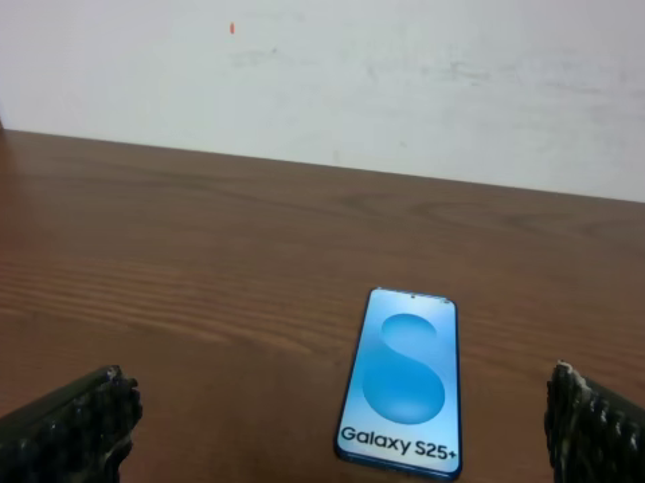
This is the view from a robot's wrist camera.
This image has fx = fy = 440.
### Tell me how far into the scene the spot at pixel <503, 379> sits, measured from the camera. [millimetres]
Around 308 mm

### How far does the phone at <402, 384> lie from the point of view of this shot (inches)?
Around 11.5 in

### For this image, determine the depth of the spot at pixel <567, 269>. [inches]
Around 17.0 in

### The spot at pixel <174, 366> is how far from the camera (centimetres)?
Around 30.7 cm

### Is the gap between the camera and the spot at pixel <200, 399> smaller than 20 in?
Yes

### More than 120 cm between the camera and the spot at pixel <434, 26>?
No

